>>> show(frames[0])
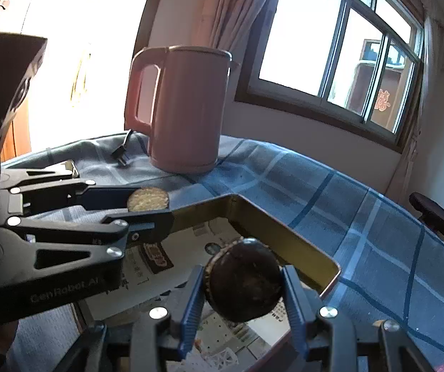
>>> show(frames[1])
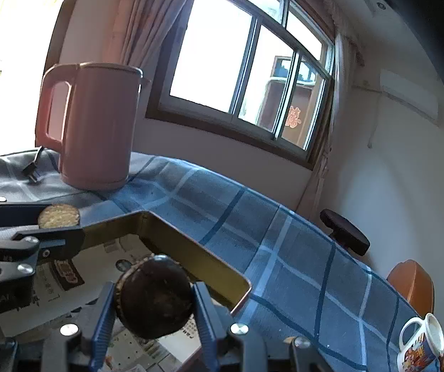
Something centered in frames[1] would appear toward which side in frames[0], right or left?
right
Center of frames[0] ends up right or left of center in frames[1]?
left
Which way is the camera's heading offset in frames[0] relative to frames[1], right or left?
left
